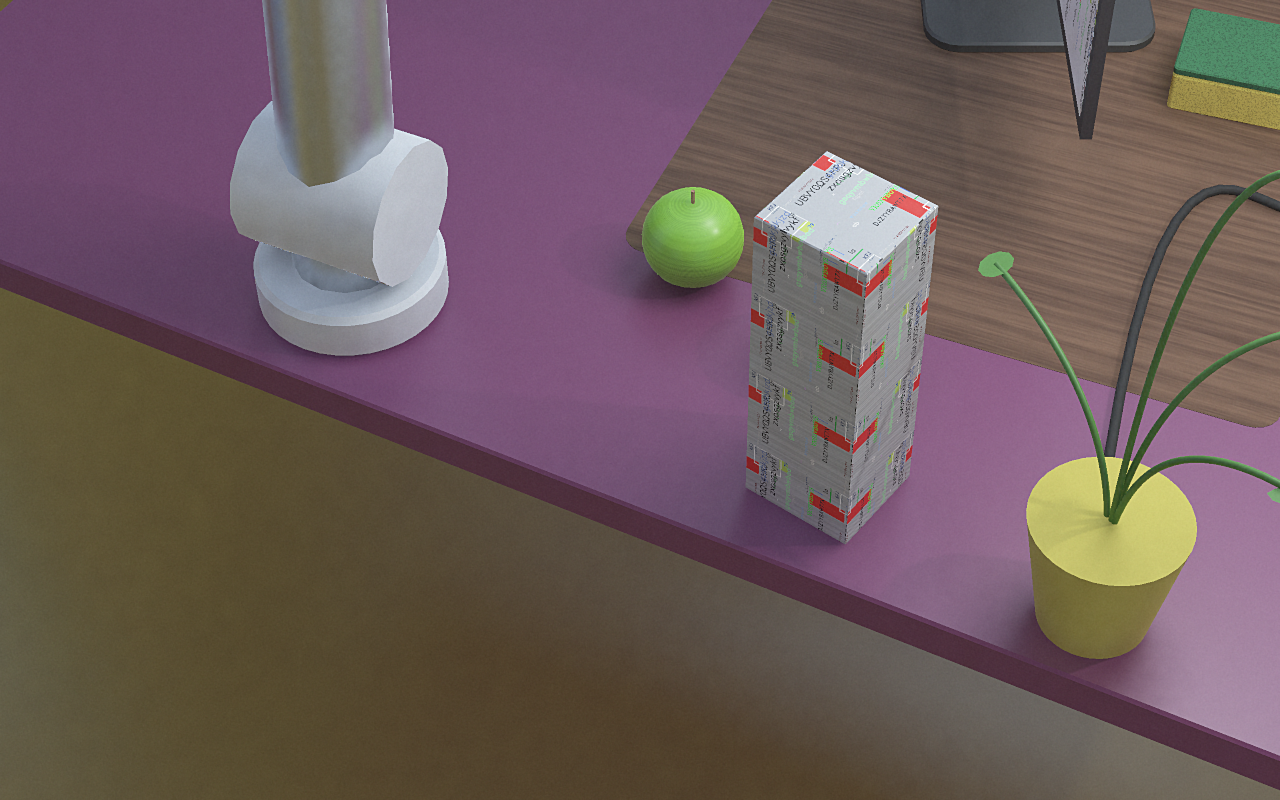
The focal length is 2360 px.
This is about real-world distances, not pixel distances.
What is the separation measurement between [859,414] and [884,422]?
1.68 inches

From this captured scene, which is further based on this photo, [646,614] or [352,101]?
[646,614]

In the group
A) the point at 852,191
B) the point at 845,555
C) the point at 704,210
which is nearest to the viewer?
the point at 852,191

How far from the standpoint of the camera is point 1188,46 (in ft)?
5.492

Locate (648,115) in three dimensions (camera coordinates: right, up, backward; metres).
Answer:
(0.006, 0.204, -1.689)

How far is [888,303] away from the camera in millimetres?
1294

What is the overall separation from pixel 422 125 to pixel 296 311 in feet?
0.763

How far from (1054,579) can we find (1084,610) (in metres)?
0.026

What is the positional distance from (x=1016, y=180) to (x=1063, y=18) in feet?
0.378

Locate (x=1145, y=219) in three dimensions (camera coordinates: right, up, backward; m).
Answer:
(0.344, 0.123, -1.607)

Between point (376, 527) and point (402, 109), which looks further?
point (376, 527)

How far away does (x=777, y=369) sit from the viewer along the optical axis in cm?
135.3

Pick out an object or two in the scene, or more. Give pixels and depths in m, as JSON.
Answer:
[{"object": "box", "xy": [836, 343], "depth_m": 1.303}]

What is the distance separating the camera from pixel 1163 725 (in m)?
1.337

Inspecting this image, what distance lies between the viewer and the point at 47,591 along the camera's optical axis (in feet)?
7.290

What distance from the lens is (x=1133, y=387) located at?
1501 millimetres

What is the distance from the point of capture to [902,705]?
6.957 ft

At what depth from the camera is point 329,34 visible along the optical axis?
1380 mm
